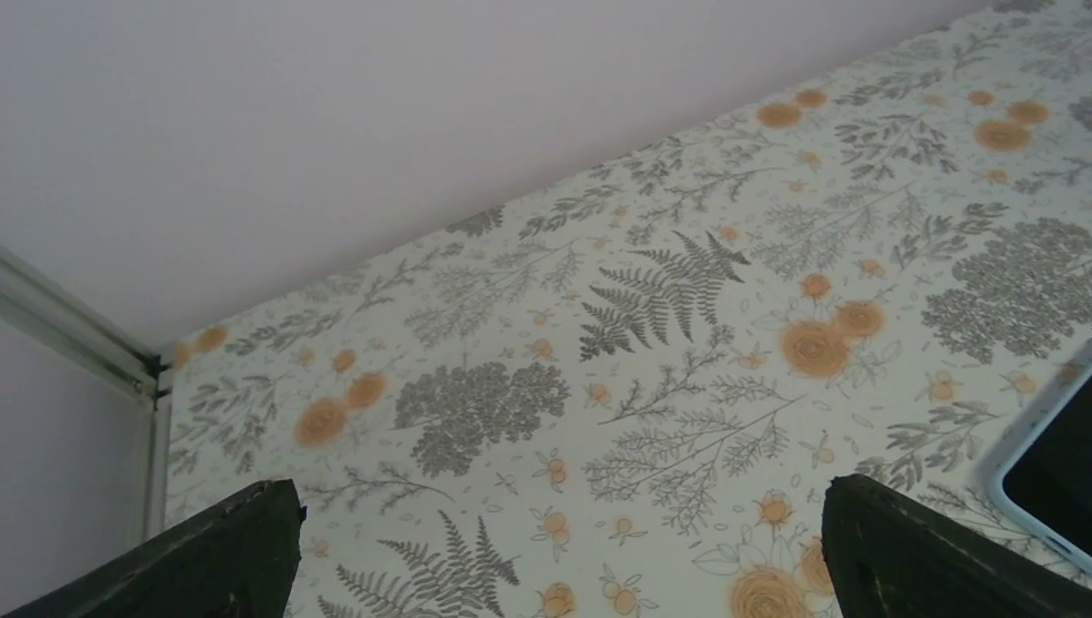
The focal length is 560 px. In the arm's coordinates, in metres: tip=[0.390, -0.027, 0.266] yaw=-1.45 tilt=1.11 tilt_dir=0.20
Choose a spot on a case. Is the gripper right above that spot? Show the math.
Case: pixel (1050, 483)
Where the gripper would land: below the picture
Gap right in the picture ≈ 0.229 m
Gap up in the picture ≈ 0.079 m
Picture right, in the arm's axes = (cos(yaw), sin(yaw)) = (cos(-1.45), sin(-1.45)) = (0.121, -0.993)
Picture up, in the arm's axes = (-sin(yaw), cos(yaw)) = (0.993, 0.121)
Move = gap right · picture right + gap up · picture up = 0.229 · (0.121, -0.993) + 0.079 · (0.993, 0.121) = (0.106, -0.218) m
Goal = tip + move = (0.390, -0.027) + (0.106, -0.218) = (0.496, -0.245) m
Length of the move = √(0.106² + (-0.218)²) = 0.242 m
Lined up (within 0.02 m)? 0.242 ≥ 0.02, so no
